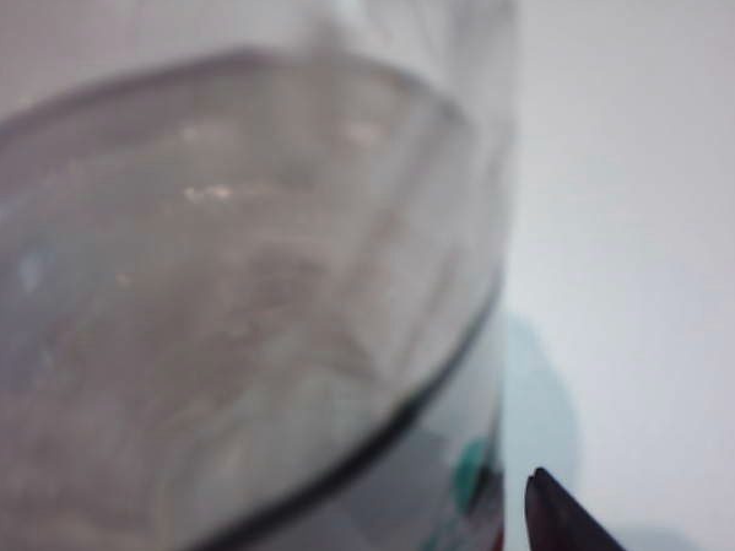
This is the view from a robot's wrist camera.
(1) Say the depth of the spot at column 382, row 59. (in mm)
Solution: 289 mm.
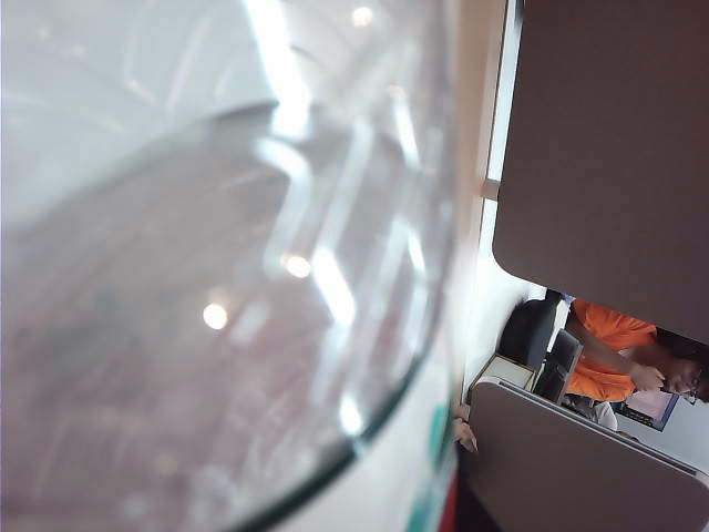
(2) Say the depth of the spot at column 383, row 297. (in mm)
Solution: 454 mm.
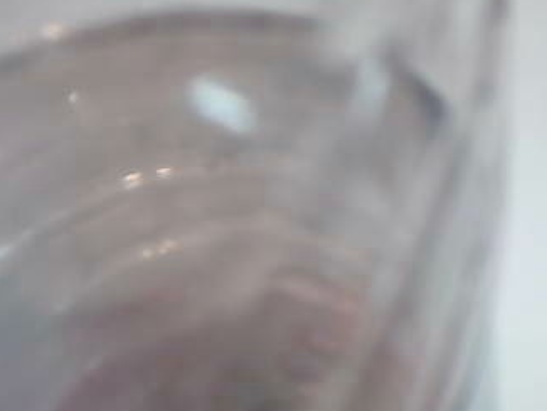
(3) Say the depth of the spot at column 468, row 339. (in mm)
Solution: 342 mm.
